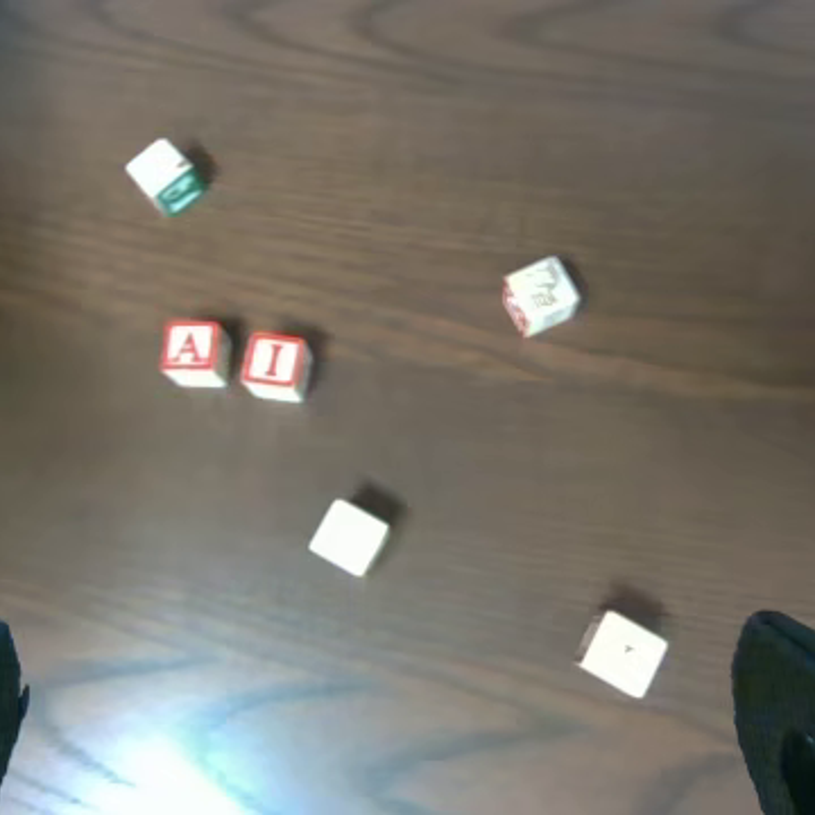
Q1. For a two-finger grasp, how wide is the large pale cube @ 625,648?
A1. 0.035 meters

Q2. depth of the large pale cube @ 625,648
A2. 0.353 meters

